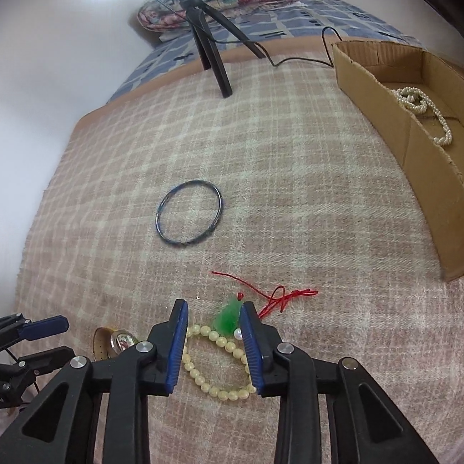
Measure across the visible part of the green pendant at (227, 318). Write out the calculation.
True size ≈ 2.9 cm
Edge pixels: (220, 334), (237, 299)
Size in pixels = √((237 - 220)² + (334 - 299)²) = 39 px
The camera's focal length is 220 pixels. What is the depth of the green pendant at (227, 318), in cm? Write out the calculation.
Distance from the camera = focal length × true size / size in pixels = 220 × 2.9 / 39 = 16.4 cm
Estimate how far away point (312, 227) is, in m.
0.149
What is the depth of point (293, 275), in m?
0.145
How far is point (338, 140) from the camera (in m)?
0.161
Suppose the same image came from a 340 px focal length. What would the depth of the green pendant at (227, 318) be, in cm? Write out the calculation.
Distance from the camera = focal length × true size / size in pixels = 340 × 2.9 / 39 = 25.3 cm
